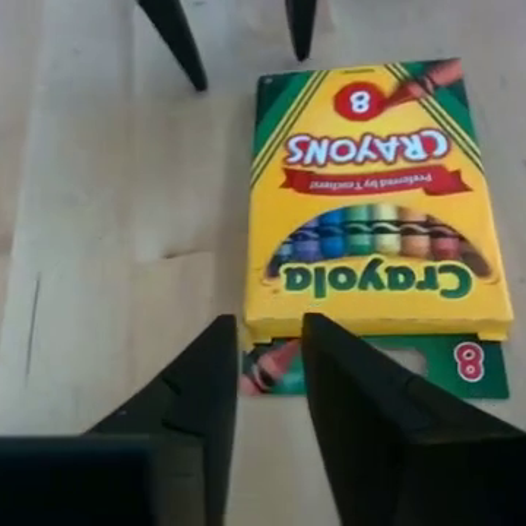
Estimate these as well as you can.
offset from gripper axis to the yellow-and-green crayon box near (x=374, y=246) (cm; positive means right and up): (3, 1)
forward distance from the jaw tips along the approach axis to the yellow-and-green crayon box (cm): 3
